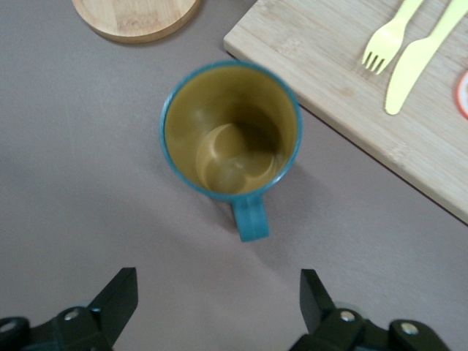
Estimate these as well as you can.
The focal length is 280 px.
The lateral shift required before the jaws line up with the handle at [251, 218] is 1.9 cm to the right.
The TCP, moving up or down in the tool frame to center on the handle at [251, 218], needs to go 3.9 cm up.
In the gripper's forward direction, the gap from the tips to the handle at [251, 218] measures 0.5 cm.
